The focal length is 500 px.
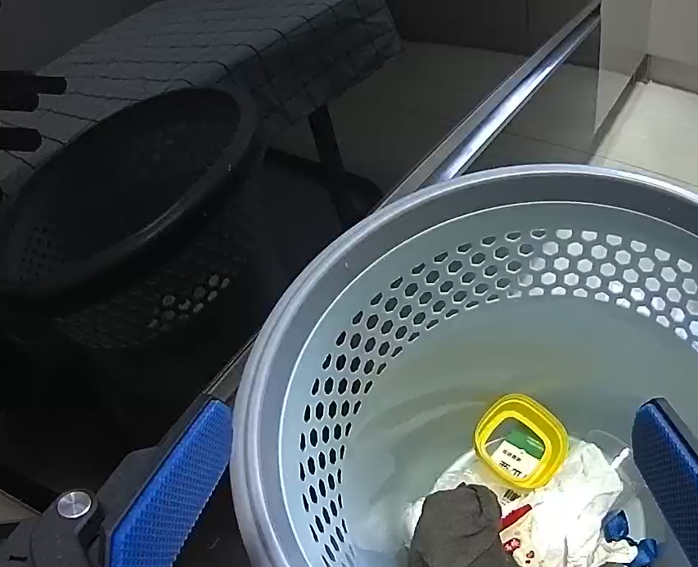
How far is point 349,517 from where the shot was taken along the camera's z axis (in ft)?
0.788

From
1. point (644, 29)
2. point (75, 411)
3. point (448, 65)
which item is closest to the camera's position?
point (75, 411)

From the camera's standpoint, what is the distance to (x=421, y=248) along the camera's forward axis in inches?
10.44

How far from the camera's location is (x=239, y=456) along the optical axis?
0.583 feet

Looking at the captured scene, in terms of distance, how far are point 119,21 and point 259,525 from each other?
0.203 meters

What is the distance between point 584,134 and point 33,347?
2.772 ft

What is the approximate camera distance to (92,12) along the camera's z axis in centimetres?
16.5

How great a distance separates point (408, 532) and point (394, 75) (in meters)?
0.317

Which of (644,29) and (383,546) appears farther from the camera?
(644,29)

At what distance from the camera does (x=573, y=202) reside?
249mm

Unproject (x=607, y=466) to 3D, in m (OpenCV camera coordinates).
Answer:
(0.184, 0.139, 0.315)

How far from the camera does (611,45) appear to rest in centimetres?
73.6

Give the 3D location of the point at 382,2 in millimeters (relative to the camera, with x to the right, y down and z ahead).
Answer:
(16, -182, 289)

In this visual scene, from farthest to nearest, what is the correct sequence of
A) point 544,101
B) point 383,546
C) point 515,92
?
point 544,101, point 515,92, point 383,546

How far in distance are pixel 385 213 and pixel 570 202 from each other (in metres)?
0.101

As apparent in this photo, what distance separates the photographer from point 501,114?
1.602 feet

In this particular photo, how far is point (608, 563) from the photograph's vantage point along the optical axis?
10.85 inches

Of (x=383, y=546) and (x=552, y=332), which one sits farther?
(x=552, y=332)

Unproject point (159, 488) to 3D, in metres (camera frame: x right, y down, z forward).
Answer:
(-0.036, 0.037, 0.082)

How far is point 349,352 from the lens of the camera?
0.260 m

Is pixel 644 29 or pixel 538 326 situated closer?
pixel 538 326

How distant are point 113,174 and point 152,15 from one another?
7.3cm

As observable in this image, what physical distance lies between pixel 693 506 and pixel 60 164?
241mm
